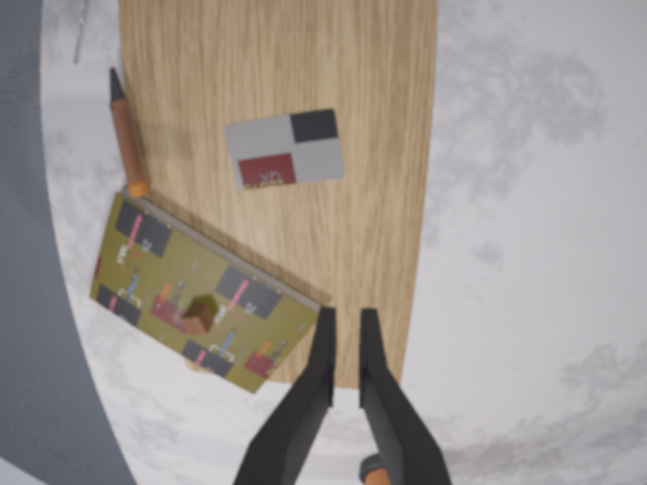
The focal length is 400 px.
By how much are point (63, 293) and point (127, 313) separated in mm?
1606

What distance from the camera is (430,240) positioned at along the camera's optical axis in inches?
12.24

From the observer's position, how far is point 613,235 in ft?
0.931

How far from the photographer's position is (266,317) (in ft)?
1.147

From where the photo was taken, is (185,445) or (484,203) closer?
(484,203)

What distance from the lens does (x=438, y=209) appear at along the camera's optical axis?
298 millimetres

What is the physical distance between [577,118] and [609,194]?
73mm

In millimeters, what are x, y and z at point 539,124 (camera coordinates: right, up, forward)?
(158, 88, 254)

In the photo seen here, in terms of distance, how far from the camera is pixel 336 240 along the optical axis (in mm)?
322

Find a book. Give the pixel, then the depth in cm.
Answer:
(191, 272), 33.7 cm

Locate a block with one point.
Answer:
(198,320)

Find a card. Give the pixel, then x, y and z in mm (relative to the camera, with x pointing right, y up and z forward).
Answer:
(284,149), at (-29, 69, 290)

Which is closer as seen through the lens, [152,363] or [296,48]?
[296,48]

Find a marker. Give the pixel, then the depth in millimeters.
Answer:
(125, 136), 285 millimeters

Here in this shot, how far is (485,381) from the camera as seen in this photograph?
0.378m

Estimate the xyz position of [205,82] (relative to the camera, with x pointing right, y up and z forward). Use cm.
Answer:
(-8.8, 12.0, 27.3)

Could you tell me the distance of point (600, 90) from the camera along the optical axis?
0.762 ft

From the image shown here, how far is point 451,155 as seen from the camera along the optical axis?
10.88 inches

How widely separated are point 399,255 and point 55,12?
1.214ft

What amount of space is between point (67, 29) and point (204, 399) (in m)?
0.428

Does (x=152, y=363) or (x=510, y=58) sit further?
(x=152, y=363)
